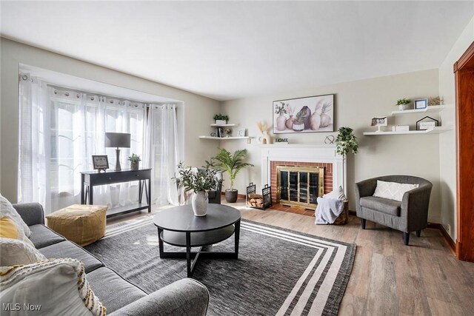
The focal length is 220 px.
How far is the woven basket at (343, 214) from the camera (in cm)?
340.2
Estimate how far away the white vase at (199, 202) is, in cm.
236.3
